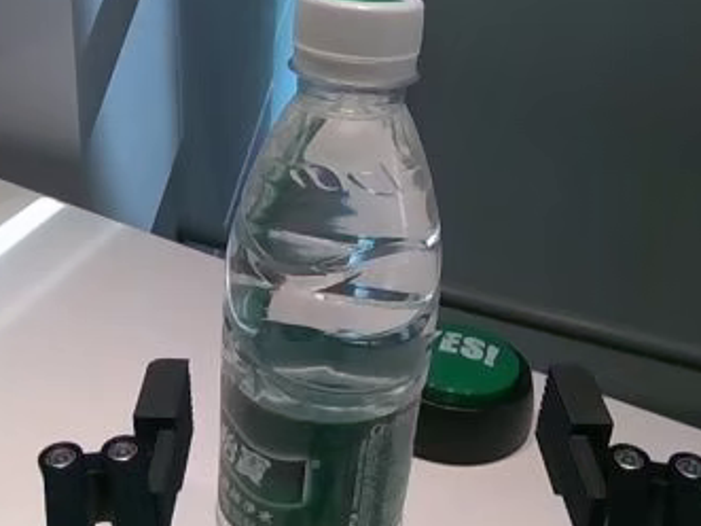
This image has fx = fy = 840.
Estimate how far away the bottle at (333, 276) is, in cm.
22.0
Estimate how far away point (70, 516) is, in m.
0.137
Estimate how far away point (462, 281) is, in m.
1.044
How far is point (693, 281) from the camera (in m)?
0.934
